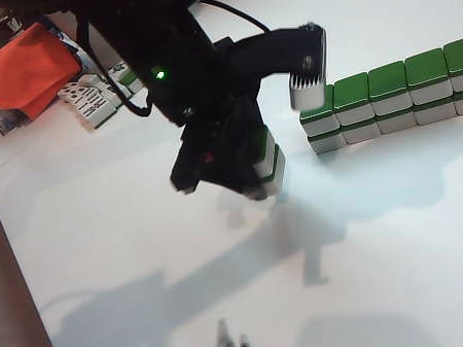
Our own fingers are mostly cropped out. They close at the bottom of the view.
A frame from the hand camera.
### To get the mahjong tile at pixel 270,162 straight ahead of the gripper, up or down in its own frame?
down

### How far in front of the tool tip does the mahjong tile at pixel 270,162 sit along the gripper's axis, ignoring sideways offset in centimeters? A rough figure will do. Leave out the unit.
25

